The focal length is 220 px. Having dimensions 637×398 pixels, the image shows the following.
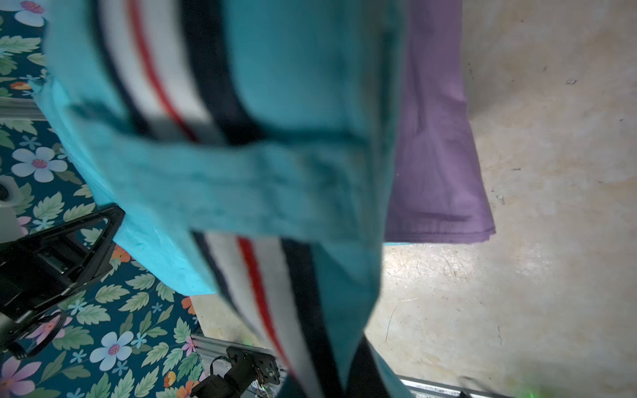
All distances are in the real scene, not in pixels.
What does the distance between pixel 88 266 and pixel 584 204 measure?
51.0 cm

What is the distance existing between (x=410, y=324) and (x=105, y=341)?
81.6 cm

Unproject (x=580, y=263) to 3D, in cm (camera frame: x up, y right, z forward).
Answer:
(-6.8, 27.8, 24.0)

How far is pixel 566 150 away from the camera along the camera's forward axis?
0.739 ft

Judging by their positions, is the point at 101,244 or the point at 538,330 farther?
the point at 538,330

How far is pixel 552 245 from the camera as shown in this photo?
24.7 centimetres

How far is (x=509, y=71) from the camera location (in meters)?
0.23

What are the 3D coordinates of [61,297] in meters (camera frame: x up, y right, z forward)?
(-0.093, -0.257, 0.219)

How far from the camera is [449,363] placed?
0.34m

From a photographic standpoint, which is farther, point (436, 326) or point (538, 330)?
point (436, 326)

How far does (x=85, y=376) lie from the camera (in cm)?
58.4

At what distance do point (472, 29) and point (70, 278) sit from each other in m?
0.47

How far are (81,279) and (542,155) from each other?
0.49m

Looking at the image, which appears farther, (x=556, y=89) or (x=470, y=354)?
(x=470, y=354)

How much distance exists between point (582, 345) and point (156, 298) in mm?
977

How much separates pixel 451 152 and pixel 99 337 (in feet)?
3.04

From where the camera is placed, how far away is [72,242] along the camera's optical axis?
230 mm

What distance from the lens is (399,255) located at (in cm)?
33.6

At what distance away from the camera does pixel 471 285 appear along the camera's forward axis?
11.70 inches

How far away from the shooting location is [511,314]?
28.2cm

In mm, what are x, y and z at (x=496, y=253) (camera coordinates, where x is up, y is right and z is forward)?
(-65, 214, 275)

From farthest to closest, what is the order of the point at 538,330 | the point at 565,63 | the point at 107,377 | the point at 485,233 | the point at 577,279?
the point at 107,377
the point at 538,330
the point at 577,279
the point at 565,63
the point at 485,233

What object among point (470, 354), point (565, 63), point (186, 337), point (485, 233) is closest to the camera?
point (485, 233)
